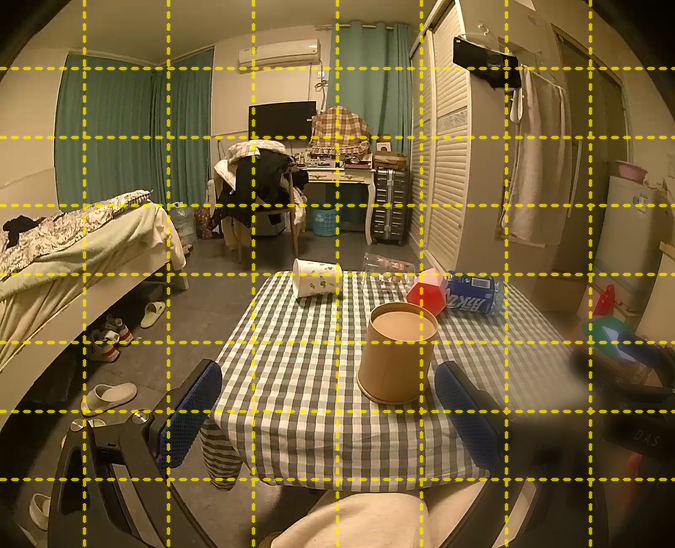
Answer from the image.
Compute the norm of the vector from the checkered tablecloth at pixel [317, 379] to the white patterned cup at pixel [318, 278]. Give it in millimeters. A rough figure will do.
196 mm
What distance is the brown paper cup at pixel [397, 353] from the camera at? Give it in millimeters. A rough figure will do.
236 mm
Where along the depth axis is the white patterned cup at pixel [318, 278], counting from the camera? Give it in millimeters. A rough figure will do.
450 mm
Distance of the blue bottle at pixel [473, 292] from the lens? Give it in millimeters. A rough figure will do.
396 mm
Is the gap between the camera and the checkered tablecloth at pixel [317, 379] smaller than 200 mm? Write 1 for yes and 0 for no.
0
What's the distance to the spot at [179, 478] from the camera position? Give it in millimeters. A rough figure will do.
525 mm
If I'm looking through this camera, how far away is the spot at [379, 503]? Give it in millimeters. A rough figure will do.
183 mm
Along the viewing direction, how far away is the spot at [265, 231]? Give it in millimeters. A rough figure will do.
2427 mm
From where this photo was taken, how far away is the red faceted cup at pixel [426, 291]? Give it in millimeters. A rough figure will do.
398 mm
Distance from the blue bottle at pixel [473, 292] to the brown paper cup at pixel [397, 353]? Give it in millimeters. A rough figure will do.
249 mm
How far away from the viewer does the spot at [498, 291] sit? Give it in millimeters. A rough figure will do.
380 mm
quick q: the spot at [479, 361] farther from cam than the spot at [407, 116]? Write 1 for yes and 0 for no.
0
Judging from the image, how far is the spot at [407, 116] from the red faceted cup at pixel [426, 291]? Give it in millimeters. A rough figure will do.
2534 mm
